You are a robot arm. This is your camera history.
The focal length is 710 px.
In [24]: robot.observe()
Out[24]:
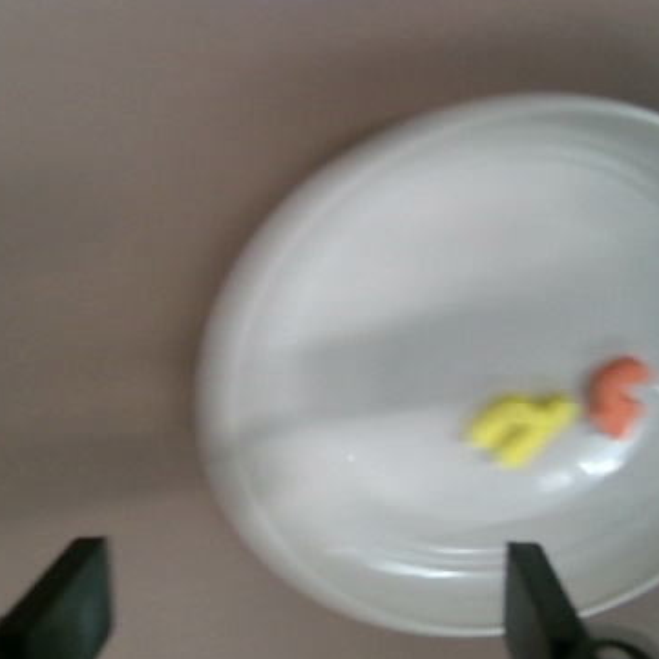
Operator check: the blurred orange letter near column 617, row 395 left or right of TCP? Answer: Going by the photo, right.
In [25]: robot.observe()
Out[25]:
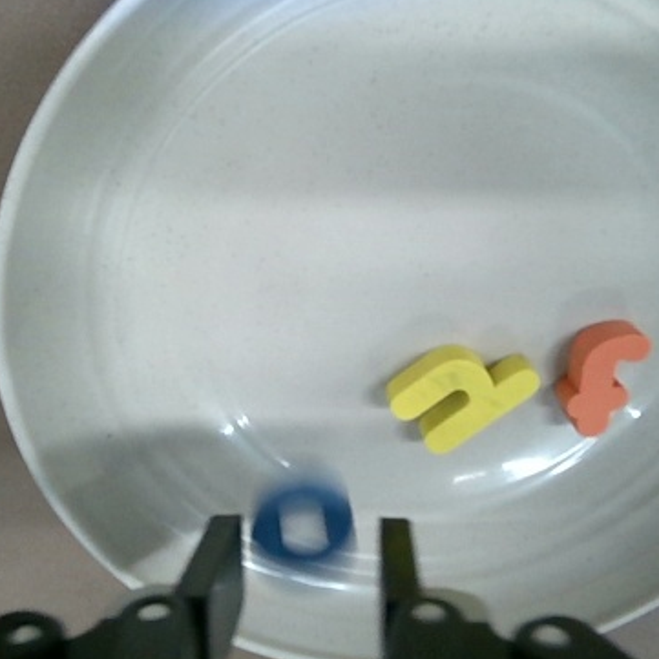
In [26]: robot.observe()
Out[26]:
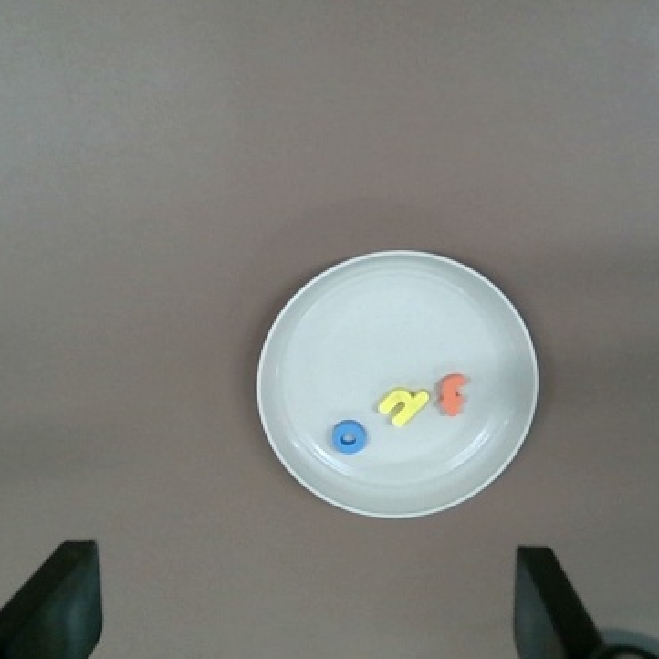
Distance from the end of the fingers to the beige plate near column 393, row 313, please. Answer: 349 mm.
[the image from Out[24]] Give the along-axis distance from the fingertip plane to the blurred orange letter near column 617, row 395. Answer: I'd say 86 mm.
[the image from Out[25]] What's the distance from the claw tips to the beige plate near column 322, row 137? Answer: I estimate 96 mm.
